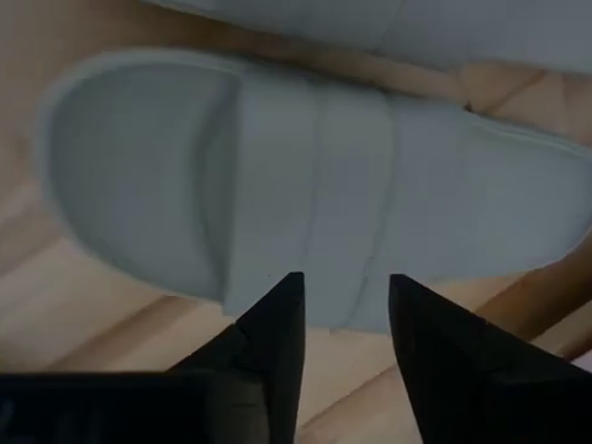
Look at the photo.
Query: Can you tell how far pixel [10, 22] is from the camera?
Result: 4.9 inches
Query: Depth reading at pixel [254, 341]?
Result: 2.7 inches
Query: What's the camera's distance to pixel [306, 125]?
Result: 4.5 inches
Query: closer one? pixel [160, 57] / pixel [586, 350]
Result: Pixel [160, 57]
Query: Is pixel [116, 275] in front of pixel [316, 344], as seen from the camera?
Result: Yes
